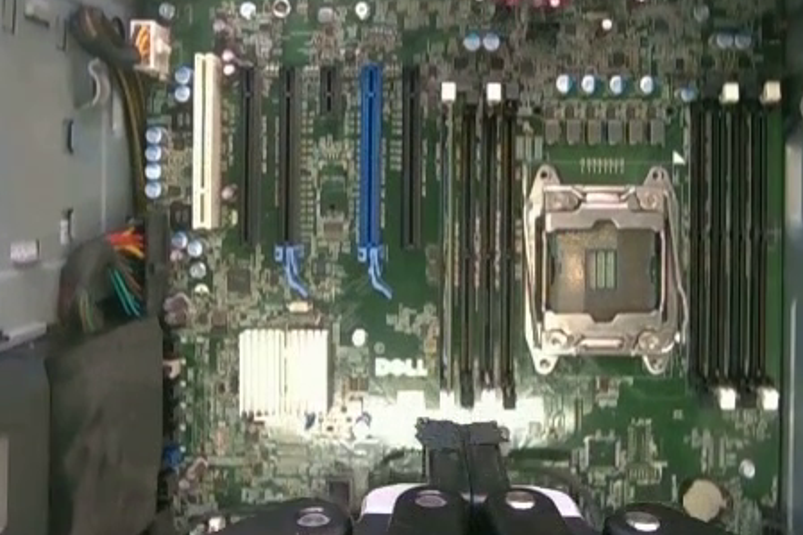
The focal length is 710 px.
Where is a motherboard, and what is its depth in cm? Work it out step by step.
Pixel: (480, 195)
Opposite edges: (170, 234), (780, 234)
Span in the image = 780 - 170 = 610 px
Actual span ≈ 30.6 cm
Depth = focal length · actual span / span in the image = 710 · 30.6 / 610 = 35.6 cm
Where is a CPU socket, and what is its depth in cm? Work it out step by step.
Pixel: (601, 267)
Opposite edges: (605, 186), (605, 355)
Span in the image = 355 - 186 = 169 px
Actual span ≈ 8.3 cm
Depth = focal length · actual span / span in the image = 710 · 8.3 / 169 = 34.9 cm
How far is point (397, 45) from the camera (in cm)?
35.7
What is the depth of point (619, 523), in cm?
9.2
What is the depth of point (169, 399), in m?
0.354
